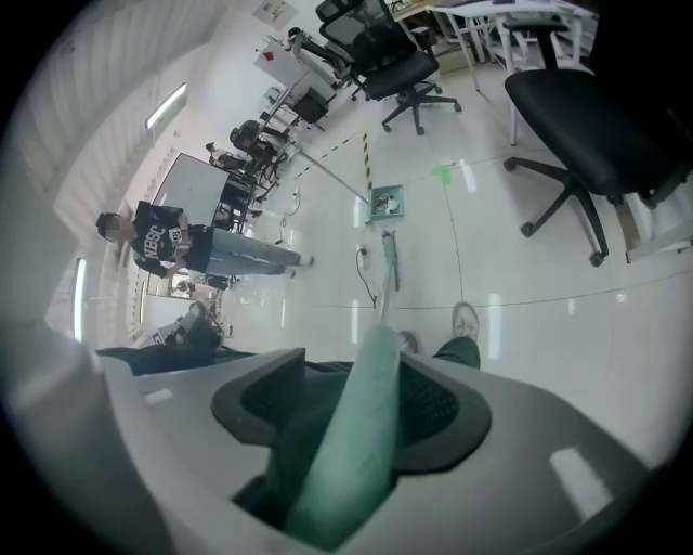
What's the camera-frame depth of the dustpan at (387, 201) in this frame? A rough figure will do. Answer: Roughly 1.06 meters
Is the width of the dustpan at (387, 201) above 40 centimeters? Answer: Nope
